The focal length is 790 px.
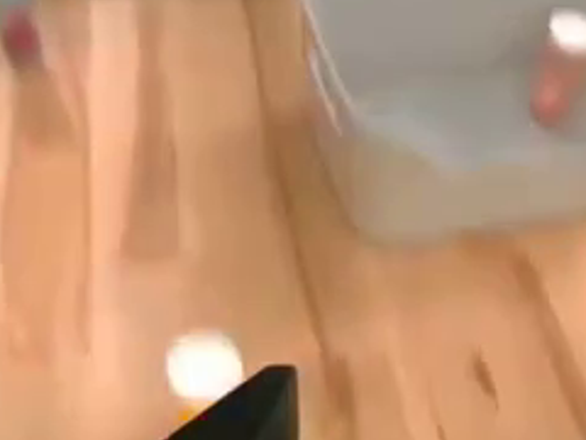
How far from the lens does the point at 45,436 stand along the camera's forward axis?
0.33 metres

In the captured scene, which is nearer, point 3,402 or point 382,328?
point 3,402

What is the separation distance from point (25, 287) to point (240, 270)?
99mm

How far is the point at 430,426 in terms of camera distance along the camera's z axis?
33.8 cm

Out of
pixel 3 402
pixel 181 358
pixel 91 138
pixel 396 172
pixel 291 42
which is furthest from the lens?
pixel 291 42

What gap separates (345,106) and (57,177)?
16.5cm

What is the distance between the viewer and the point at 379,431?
336 millimetres

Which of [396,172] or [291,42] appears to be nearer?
[396,172]

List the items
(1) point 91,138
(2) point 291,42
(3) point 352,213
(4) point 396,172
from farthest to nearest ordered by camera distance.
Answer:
1. (2) point 291,42
2. (1) point 91,138
3. (3) point 352,213
4. (4) point 396,172

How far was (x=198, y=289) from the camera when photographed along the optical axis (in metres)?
0.39

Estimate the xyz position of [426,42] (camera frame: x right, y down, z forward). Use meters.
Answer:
(0.081, -0.106, 0.481)

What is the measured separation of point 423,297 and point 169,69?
0.22 metres

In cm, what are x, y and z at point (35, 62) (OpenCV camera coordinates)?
(-15.1, -9.3, 50.4)

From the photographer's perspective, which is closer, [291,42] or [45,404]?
[45,404]

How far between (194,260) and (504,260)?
158mm

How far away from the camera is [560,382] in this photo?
0.35 meters

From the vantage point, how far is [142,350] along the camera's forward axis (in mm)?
364

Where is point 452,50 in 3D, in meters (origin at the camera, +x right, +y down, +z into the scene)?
(0.099, -0.104, 0.488)

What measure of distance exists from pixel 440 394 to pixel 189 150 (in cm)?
20.0

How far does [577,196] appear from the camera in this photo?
1.356ft

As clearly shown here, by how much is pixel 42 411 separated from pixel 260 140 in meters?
0.19

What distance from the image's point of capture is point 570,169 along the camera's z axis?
1.283ft

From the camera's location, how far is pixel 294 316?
37.8 cm
